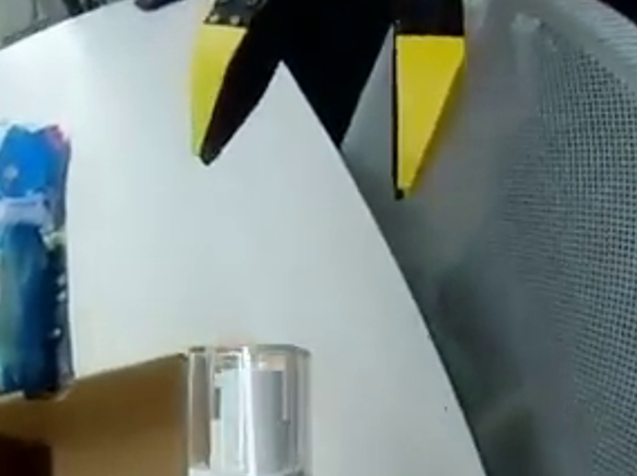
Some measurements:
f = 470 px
Q1. what is distance of the spot at pixel (414, 217) to the camera
Round it. Reply in plain English.
A1. Its depth is about 36 centimetres.

Q2. Between the spot at pixel (255, 137) and the spot at pixel (224, 249), how far is it? Round it. Reply in plain English.
A2. It comes to 13 centimetres.

Q3. Which object has the greater depth, the spot at pixel (255, 137) or the spot at pixel (224, 249)? Reply in plain English.
A3. The more distant is the spot at pixel (255, 137).

Q4. Which object, the spot at pixel (600, 419) or the spot at pixel (343, 206), has more distance to the camera? Reply in plain English.
A4. The farther one is the spot at pixel (343, 206).

Q5. Depth of the spot at pixel (255, 117) from the viewer? Round it. Reply in plain English.
A5. Approximately 45 centimetres.

